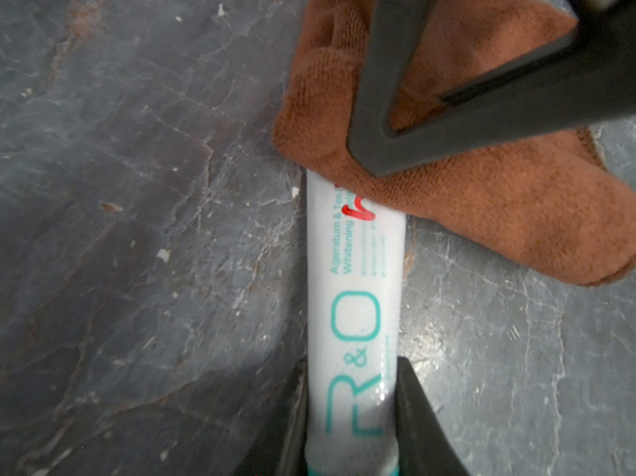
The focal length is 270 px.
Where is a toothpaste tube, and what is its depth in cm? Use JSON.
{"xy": [354, 285], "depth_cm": 8.5}
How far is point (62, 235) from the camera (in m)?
0.09
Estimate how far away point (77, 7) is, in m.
0.11
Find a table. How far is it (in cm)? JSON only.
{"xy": [128, 202], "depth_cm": 9.8}
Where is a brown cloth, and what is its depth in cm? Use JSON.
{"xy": [506, 202], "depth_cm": 8.8}
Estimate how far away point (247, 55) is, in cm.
12.6
